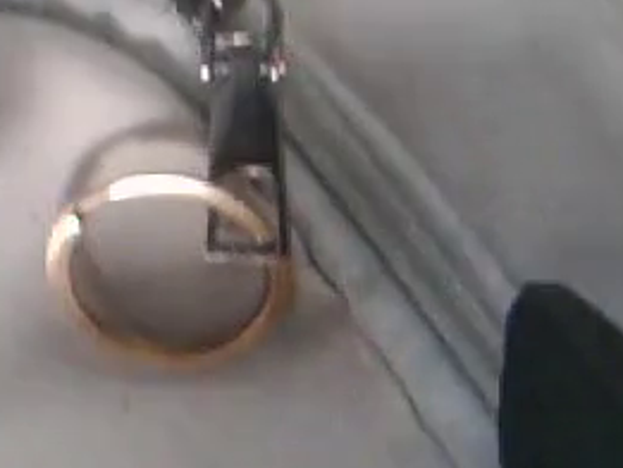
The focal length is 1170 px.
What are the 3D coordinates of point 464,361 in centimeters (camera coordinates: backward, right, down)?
(-15.5, 1.9, 1.6)

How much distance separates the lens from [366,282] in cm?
15.7

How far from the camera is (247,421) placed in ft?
0.516

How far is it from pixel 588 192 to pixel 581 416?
0.169ft

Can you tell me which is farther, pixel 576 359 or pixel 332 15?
pixel 332 15

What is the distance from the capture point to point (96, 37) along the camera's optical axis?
0.154 m

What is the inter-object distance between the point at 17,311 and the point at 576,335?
80 mm

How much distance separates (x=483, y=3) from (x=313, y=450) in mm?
61

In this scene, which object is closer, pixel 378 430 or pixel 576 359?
pixel 576 359

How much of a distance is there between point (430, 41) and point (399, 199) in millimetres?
21

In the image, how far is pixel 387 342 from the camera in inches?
6.18

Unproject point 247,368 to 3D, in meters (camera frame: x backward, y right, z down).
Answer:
(-0.158, -0.009, 0.017)

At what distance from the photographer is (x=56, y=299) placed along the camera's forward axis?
158 millimetres

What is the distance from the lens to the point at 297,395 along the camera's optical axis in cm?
15.7

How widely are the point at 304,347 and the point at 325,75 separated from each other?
35mm

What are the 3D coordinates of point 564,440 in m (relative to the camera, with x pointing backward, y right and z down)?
(-0.108, 0.021, 0.017)

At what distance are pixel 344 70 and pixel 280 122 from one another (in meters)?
0.011

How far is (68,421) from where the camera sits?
15.8 centimetres

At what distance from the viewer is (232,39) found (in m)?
0.147

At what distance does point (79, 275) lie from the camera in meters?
0.156
